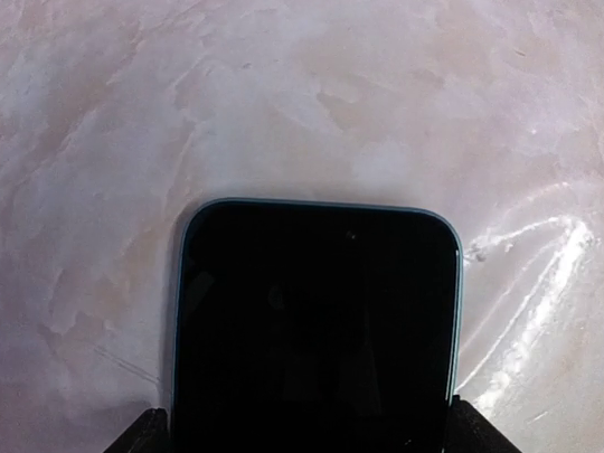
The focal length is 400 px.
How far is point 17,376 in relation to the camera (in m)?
0.098

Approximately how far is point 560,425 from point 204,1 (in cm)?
18.2

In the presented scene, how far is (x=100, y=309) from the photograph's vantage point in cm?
10.1

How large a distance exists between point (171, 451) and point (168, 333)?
3.4 cm

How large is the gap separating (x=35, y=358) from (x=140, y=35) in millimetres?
111

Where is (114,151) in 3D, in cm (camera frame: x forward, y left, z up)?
(10.9, 5.6, 2.3)

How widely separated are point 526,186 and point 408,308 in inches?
2.12

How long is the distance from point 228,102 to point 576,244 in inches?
4.58

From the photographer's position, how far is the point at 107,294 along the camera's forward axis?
0.102 meters

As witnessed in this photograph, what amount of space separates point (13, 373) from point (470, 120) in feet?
0.542

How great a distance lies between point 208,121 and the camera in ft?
0.361

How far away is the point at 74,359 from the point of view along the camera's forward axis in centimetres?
9.9

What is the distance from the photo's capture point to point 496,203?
0.106 metres

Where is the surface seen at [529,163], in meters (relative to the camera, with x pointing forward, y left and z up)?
(0.108, -0.071, 0.020)

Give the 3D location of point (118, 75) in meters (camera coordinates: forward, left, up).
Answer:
(0.113, 0.060, 0.049)

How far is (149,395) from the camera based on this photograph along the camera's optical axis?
0.098 metres

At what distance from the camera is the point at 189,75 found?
0.369 feet

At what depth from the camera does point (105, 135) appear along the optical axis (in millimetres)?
110
